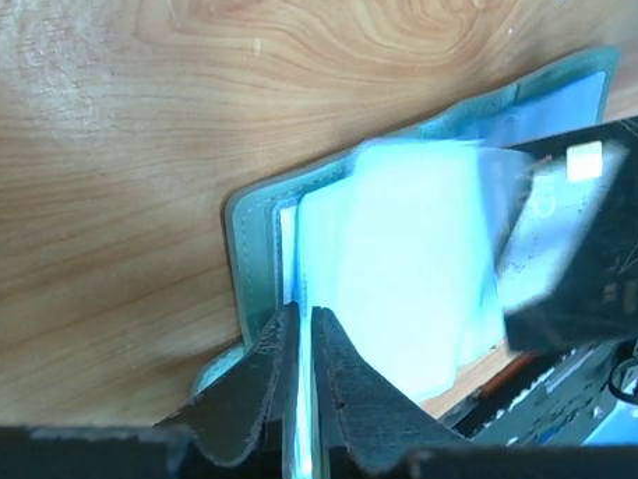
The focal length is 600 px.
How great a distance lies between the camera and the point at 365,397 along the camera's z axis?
9.0cm

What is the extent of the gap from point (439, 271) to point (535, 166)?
0.129ft

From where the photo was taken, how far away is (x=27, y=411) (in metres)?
0.116

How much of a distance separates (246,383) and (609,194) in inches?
4.62

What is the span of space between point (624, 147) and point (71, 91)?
13.4 centimetres

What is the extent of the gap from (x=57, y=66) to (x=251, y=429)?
64 mm

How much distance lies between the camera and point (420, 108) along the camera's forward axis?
0.527ft

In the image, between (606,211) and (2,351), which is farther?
(606,211)

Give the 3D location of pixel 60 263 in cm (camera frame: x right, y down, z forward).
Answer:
(-4.7, 0.4, 10.9)

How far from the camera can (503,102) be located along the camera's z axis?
181mm

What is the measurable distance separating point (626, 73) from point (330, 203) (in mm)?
160

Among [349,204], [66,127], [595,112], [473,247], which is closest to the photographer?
[66,127]

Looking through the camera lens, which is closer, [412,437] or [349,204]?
[412,437]

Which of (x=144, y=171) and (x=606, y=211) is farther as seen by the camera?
(x=606, y=211)

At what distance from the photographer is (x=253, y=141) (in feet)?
0.418

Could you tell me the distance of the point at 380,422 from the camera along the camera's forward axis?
0.080 m

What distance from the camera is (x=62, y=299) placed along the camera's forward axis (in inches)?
4.40

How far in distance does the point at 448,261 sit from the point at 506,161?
0.033 m

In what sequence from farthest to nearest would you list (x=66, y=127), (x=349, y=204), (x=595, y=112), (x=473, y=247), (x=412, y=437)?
(x=595, y=112), (x=473, y=247), (x=349, y=204), (x=66, y=127), (x=412, y=437)

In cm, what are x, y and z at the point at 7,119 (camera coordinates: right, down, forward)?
(-4.9, -1.9, 9.3)

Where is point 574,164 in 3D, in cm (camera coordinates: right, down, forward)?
(6.7, -2.0, 16.0)

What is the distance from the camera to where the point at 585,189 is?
162 millimetres

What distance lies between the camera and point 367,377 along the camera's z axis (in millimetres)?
99
